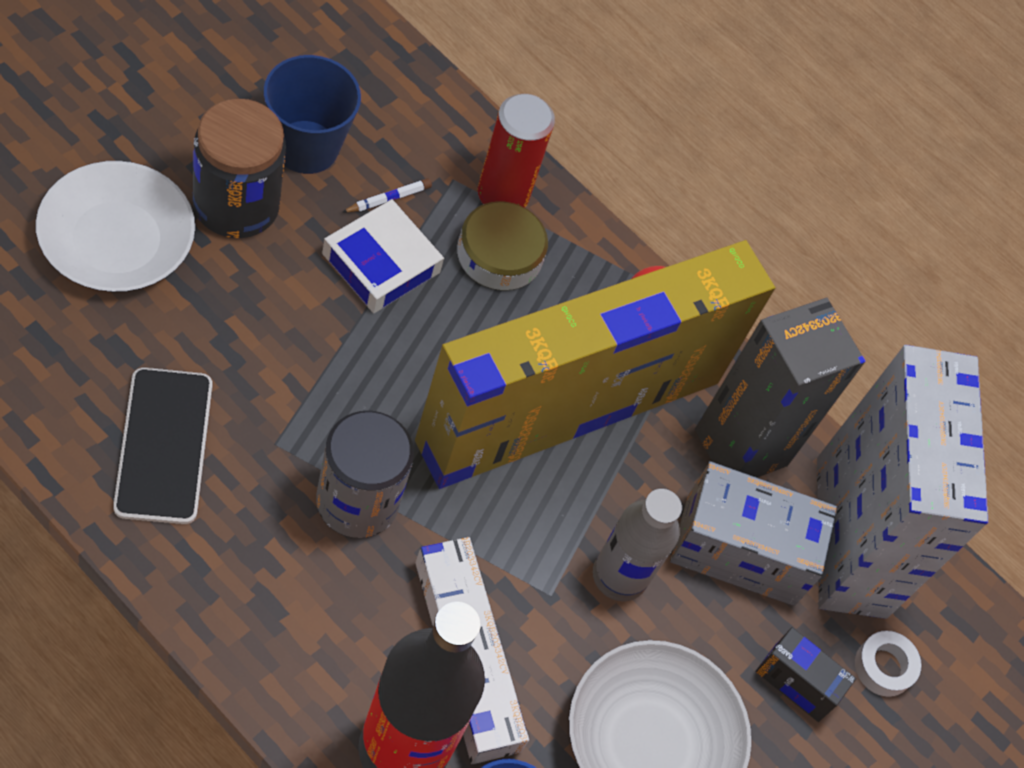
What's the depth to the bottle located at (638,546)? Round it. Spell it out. Five feet
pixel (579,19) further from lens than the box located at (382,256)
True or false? True
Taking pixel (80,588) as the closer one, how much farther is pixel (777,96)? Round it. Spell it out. Two feet
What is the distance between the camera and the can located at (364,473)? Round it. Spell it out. Five feet
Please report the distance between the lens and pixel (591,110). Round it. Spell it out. Nine feet
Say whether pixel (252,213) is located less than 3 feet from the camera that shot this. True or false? False
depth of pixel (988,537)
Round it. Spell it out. Eight feet
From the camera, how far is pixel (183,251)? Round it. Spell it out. Five feet
